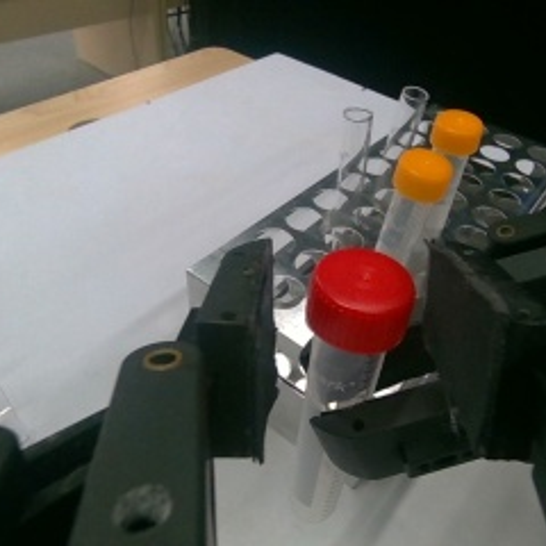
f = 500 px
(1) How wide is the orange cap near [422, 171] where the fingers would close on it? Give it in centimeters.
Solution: I'd say 2.0cm.
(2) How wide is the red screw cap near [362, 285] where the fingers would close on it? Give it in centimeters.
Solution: I'd say 2.1cm.
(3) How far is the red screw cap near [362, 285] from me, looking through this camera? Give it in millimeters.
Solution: 100mm, roughly.
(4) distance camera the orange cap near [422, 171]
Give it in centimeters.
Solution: The depth is 18.0cm.
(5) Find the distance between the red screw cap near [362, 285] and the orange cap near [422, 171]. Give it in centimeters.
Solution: About 9.5cm apart.
